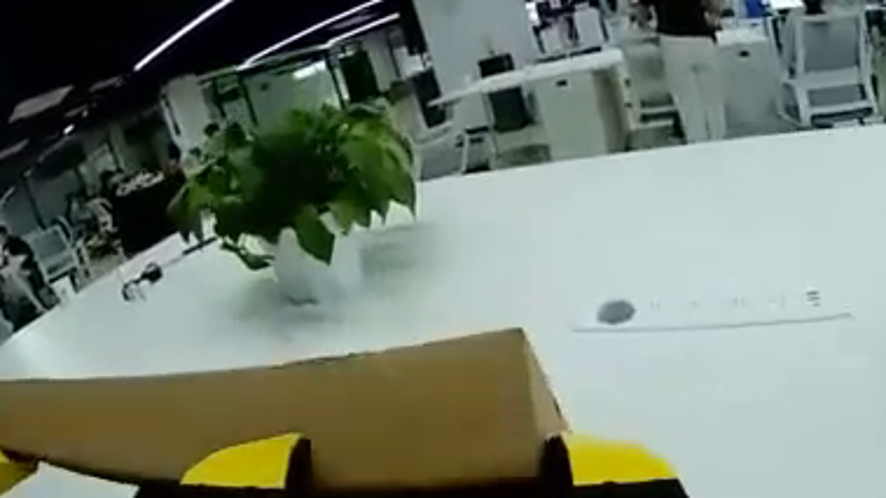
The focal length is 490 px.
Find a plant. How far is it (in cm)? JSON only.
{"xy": [302, 192], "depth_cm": 64.3}
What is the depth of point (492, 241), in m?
0.745
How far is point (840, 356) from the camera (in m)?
0.287
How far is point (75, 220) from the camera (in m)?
4.887
